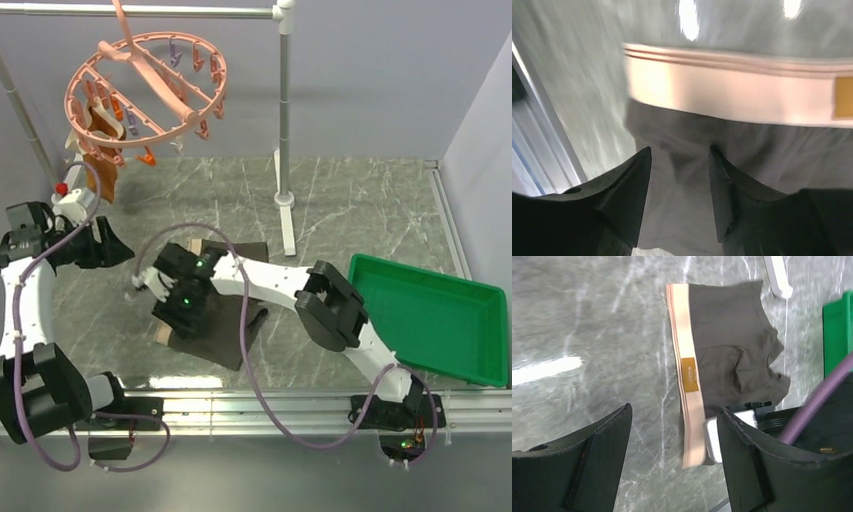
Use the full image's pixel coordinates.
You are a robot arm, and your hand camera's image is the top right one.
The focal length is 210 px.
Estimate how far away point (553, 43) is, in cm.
16.4
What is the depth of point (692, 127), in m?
0.155
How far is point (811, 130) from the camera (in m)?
0.133
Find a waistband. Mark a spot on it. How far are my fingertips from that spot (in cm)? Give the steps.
Where the fingertips would meet: at (679, 153), depth ≈ 14.9 cm
Waistband: at (725, 90), depth ≈ 13.6 cm
Ahead = object depth - fingertip depth = 13.6 - 14.9 = -1.3 cm
Right of the fingertips ≈ 3.1 cm
Down from the fingertips ≈ -4.2 cm
Straight-line distance = sqrt(ahead^2 + right^2 + down^2) = sqrt((-1.3)^2 + 3.1^2 + (-4.2)^2) = 5.4 cm
